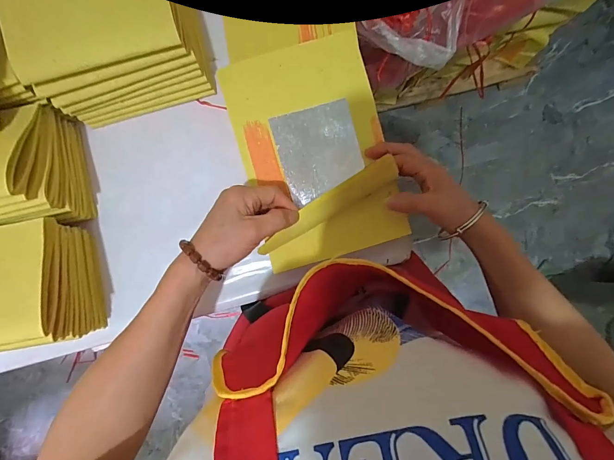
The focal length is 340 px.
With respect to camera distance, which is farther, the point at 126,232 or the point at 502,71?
the point at 502,71

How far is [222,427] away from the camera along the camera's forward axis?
14.6cm

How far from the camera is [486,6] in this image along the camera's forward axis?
0.57m

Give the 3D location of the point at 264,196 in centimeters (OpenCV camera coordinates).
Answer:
(-4.0, -3.1, 31.6)

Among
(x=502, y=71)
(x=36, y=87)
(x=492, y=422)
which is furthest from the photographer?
(x=502, y=71)

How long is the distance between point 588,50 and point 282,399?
1.80 meters

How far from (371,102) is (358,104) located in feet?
0.05

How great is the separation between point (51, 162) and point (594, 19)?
72.67 inches

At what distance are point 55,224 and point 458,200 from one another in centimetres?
41.3

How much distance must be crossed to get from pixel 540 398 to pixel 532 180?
1.44m

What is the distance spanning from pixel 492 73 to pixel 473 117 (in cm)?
16.1

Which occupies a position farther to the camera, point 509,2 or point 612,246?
point 612,246

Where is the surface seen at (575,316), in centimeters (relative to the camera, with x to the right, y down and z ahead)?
(23.5, 7.6, 29.5)

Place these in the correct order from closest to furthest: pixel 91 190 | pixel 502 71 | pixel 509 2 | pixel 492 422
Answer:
pixel 492 422 → pixel 91 190 → pixel 509 2 → pixel 502 71

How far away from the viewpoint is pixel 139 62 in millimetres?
345

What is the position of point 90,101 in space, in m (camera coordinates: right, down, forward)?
(-0.240, -0.142, 0.372)

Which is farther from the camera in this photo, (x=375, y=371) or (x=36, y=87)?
(x=36, y=87)

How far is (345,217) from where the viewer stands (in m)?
0.36

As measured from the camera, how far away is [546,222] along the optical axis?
1.32 m

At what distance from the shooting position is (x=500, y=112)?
4.336ft

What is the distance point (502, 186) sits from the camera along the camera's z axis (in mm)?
1314

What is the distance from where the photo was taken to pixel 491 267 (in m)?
0.34

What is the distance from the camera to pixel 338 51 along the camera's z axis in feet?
1.20
